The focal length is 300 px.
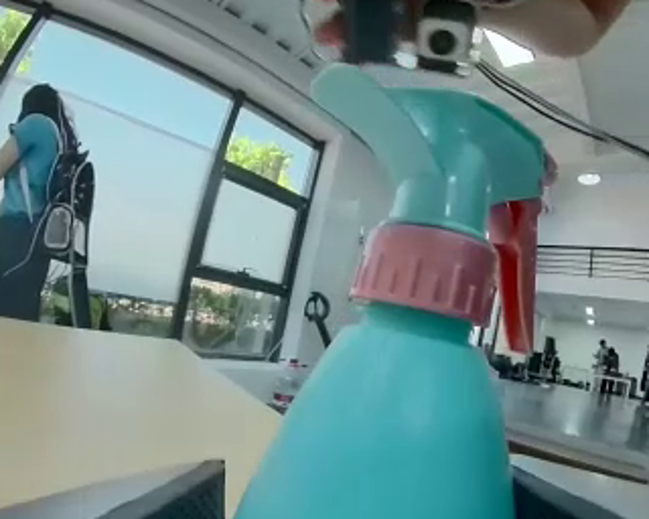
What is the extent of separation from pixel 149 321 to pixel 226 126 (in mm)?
1671

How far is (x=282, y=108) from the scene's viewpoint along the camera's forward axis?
2687 mm

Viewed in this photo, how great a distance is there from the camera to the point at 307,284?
8.861ft

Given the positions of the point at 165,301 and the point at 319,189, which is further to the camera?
the point at 319,189

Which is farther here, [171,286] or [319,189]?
[319,189]

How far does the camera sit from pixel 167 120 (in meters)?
2.24

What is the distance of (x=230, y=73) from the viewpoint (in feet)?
7.61

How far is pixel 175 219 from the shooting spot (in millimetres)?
2278

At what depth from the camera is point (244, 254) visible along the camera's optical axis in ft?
8.59

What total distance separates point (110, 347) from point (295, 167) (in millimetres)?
2666

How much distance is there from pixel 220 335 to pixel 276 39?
245.4 centimetres

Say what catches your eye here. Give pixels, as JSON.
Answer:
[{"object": "pink collar", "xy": [420, 272]}, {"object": "red trigger", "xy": [516, 252]}]

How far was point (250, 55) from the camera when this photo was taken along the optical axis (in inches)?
87.75

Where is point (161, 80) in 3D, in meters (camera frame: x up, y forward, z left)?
(1.443, 2.186, 1.277)

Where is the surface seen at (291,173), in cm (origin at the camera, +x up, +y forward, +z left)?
(82.8, 294.6, 32.1)

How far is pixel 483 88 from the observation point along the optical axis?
219.6cm

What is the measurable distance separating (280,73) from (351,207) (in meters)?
1.25
